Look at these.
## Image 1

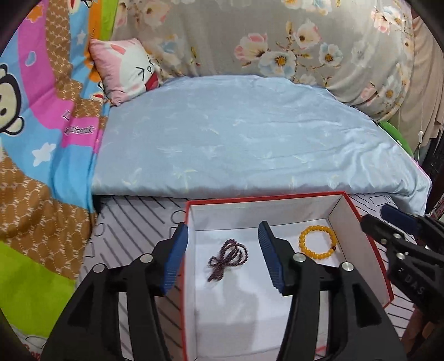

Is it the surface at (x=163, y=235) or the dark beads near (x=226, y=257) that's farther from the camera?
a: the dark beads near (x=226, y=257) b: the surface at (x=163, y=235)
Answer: b
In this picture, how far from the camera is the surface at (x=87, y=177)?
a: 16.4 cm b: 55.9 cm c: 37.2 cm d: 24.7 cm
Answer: d
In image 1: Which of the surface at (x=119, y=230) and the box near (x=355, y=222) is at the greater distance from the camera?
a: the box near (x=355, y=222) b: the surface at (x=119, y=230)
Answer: b
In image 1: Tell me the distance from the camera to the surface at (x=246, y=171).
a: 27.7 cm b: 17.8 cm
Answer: a
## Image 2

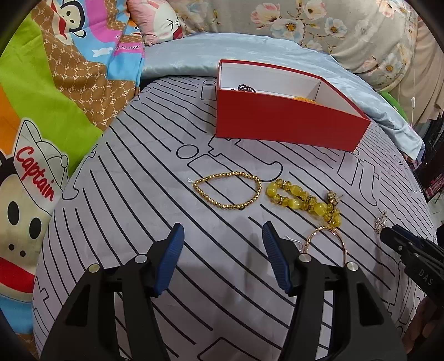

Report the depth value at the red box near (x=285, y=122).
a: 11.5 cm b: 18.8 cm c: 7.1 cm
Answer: b
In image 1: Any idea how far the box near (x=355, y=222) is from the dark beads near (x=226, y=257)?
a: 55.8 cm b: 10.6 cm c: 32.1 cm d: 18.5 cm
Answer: d
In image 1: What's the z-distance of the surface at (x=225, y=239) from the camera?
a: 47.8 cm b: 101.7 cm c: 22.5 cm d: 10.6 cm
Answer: c
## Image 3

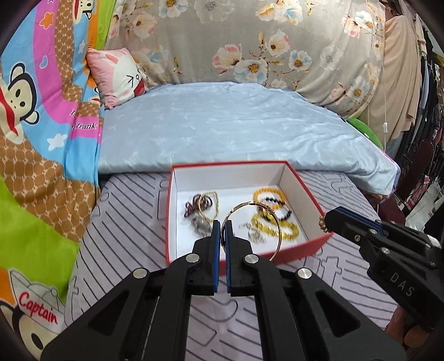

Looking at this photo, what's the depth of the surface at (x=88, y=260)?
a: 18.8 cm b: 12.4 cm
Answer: a
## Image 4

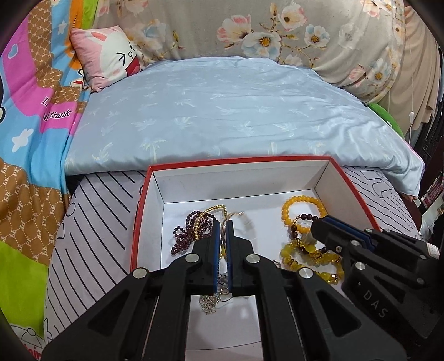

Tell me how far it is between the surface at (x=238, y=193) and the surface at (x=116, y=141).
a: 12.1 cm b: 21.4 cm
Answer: b
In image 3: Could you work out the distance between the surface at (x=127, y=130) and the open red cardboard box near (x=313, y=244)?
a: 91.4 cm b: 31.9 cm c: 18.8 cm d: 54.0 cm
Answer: d
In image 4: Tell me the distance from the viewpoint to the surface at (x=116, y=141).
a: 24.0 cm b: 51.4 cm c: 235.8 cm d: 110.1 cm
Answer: a
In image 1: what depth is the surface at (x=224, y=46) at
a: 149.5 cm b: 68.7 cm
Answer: b
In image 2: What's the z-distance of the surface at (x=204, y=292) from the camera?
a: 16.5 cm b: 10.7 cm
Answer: b
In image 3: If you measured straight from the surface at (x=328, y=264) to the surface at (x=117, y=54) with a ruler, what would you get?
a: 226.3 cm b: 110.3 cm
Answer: b
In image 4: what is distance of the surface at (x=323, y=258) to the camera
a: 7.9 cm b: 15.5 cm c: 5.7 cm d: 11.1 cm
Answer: b
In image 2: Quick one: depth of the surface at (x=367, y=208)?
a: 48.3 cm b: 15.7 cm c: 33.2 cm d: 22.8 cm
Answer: b
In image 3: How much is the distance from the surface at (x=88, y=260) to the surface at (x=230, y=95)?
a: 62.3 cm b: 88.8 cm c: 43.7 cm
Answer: b
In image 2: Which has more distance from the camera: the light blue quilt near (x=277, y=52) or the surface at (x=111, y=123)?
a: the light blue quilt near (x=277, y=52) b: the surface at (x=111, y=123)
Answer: a
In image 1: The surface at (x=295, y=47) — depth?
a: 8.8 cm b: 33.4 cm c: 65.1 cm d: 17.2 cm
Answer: c
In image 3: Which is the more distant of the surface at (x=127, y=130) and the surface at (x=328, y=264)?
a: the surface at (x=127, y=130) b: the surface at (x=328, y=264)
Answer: a
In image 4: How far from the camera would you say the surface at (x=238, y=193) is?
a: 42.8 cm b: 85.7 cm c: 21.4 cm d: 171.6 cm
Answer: c
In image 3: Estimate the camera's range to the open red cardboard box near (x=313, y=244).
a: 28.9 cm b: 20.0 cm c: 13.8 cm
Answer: b
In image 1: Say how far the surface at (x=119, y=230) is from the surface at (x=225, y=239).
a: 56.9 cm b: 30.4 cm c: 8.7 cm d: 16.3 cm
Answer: d
